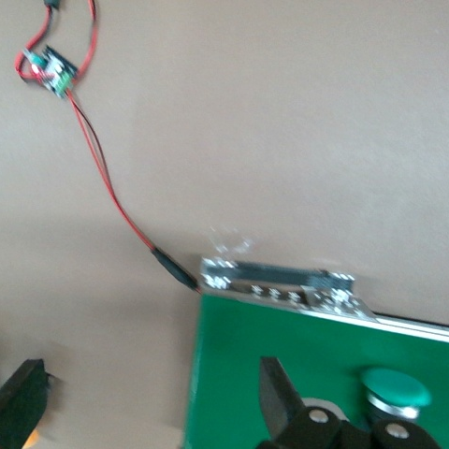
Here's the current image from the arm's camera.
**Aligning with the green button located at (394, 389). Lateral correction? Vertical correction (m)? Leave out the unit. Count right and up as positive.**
[+0.163, -0.058]

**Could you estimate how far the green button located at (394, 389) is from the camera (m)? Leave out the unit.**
0.252

